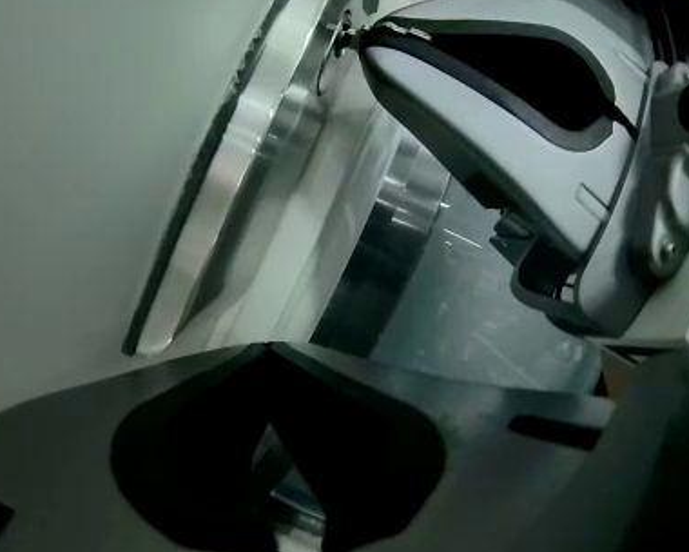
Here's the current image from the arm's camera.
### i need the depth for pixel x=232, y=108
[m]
Looks like 0.060 metres.

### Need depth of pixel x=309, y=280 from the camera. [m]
I'd estimate 0.183 metres.

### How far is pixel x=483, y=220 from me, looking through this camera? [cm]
Looks like 57.3 centimetres.

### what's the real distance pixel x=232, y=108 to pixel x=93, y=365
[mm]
Estimated: 86 millimetres.

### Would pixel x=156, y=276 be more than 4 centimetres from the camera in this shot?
Yes.

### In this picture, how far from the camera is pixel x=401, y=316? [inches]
It's 23.5 inches away.

